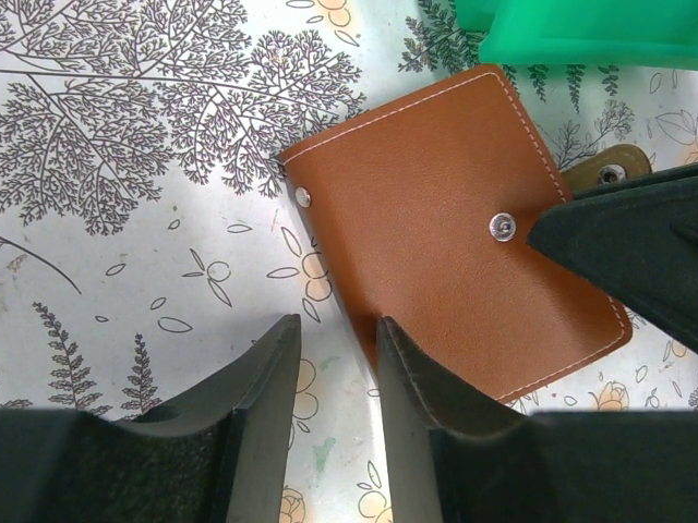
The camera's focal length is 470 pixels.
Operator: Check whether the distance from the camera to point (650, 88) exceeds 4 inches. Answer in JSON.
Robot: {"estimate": true}
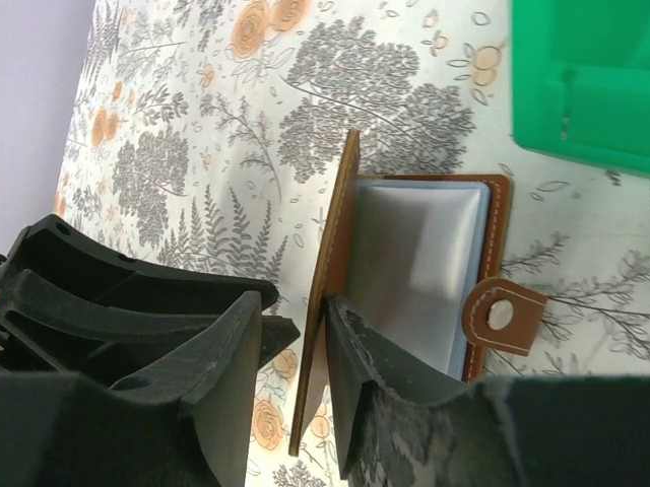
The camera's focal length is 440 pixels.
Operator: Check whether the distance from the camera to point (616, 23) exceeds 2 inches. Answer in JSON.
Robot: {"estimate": true}
